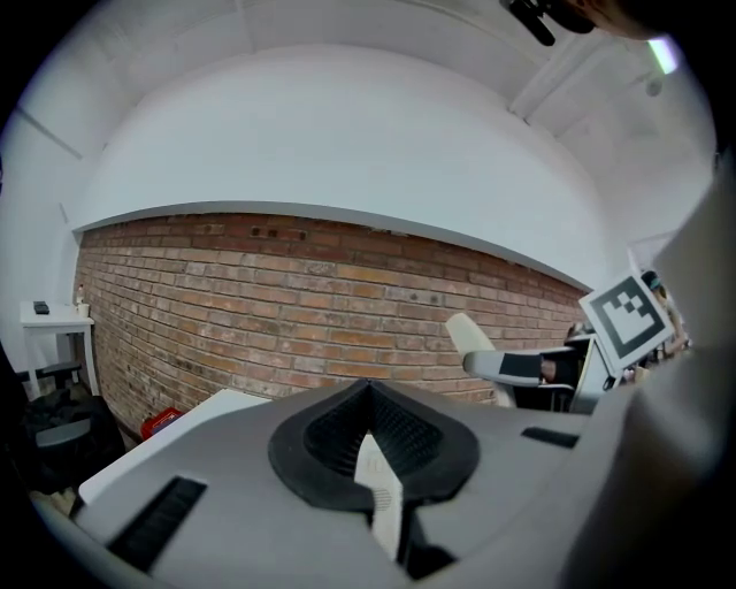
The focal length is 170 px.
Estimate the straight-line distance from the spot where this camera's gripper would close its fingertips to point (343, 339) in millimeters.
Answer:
518

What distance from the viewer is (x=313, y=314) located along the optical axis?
0.601 m

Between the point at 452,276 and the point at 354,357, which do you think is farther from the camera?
the point at 452,276

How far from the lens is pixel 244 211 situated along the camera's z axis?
530 millimetres

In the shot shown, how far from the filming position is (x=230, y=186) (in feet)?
1.477

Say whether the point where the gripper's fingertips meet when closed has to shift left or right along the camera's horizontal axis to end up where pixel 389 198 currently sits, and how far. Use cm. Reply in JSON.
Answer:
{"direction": "right", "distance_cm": 5.8}

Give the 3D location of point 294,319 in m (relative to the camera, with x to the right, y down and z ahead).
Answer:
(-0.264, 0.088, 0.590)

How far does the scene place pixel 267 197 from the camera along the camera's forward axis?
46.6cm

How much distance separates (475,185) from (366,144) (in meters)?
0.454

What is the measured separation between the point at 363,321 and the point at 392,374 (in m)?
0.232

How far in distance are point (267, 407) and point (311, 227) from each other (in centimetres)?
66.3

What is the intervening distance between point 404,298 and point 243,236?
684 mm

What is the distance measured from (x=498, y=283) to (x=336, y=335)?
30.48 inches

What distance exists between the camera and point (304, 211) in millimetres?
530

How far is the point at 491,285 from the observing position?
71.3cm

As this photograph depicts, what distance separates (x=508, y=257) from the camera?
2.129ft

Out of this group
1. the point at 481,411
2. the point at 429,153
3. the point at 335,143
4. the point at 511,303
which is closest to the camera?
the point at 481,411

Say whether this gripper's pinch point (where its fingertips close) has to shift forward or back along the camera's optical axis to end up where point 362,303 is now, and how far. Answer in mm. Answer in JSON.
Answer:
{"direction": "forward", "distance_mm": 518}

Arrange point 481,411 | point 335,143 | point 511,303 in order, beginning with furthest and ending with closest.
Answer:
point 511,303 > point 335,143 > point 481,411

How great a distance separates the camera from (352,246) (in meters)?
0.638

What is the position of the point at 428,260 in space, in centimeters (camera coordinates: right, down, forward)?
(24.2, -13.8, 67.6)

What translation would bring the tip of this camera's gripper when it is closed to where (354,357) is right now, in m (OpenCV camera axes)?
(-0.058, 0.174, 0.497)

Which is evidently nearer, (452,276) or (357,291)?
(357,291)

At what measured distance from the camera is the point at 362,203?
0.503 metres

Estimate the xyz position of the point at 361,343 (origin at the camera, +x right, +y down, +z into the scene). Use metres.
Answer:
(-0.025, 0.177, 0.615)

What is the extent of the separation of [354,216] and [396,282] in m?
0.280

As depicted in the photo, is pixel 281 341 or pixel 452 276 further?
pixel 452 276
